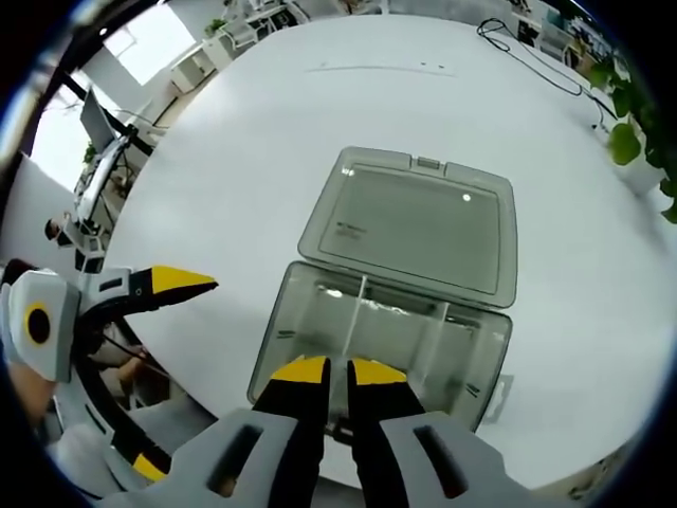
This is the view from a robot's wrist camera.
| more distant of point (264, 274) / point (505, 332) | Point (264, 274) |
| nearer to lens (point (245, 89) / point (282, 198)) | Point (282, 198) |
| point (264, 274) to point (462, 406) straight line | 212 mm |
